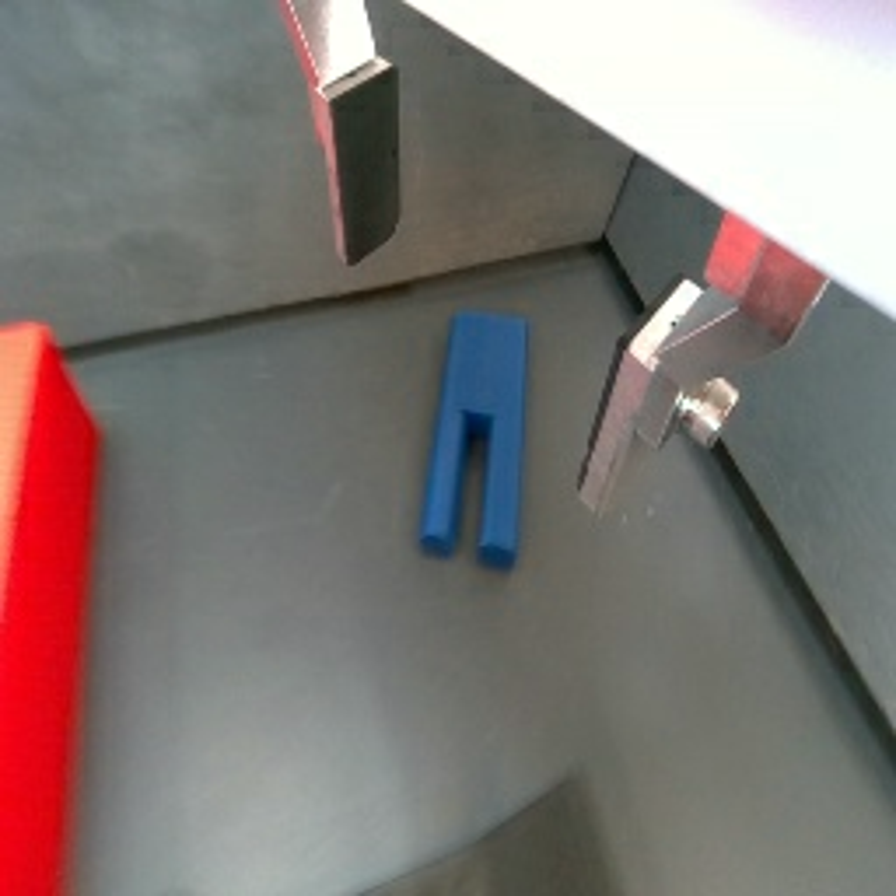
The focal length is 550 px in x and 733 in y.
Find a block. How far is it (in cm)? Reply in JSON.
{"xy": [484, 379], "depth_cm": 25.5}
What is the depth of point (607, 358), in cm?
28.5
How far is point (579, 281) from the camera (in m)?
0.313
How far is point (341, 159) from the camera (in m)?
0.141
